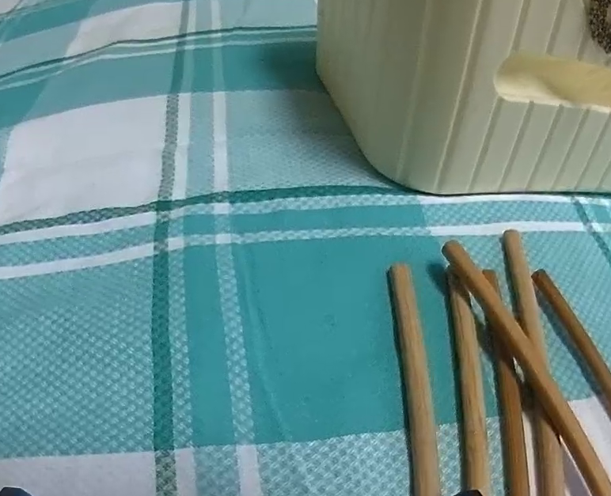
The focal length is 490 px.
i need the depth for the spot at (x=369, y=185)
(in inches) It's roughly 7.6 inches from the lens.
i need the depth for the spot at (x=104, y=479)
(in inches) It's roughly 4.2 inches from the lens.
i need the depth for the spot at (x=533, y=51)
(in inches) It's roughly 5.7 inches from the lens.
